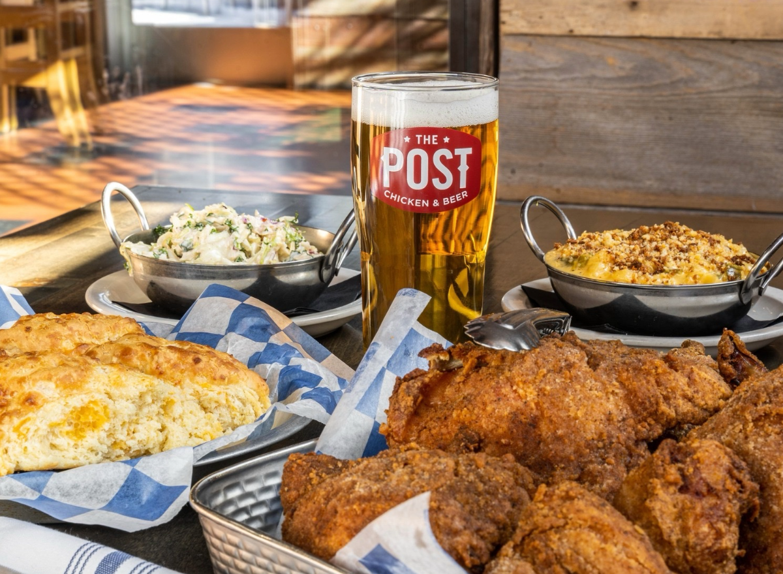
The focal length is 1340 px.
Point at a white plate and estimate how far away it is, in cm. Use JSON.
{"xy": [134, 294], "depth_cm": 93.0}
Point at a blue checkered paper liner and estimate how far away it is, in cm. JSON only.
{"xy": [378, 379], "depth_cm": 67.0}
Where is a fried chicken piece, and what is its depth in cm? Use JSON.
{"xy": [555, 404], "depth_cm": 58.8}
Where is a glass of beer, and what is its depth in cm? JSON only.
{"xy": [423, 192], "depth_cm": 77.2}
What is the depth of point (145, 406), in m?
0.671
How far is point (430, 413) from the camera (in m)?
0.612
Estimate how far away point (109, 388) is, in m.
0.663
